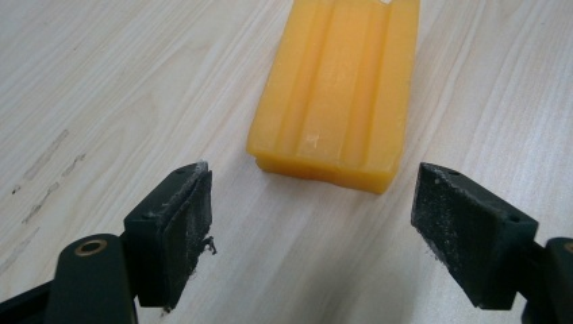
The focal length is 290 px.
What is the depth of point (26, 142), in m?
0.203
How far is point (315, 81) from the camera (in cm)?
14.5
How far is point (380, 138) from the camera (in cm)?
13.0
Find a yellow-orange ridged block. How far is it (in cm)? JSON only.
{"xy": [329, 124], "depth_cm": 13.6}
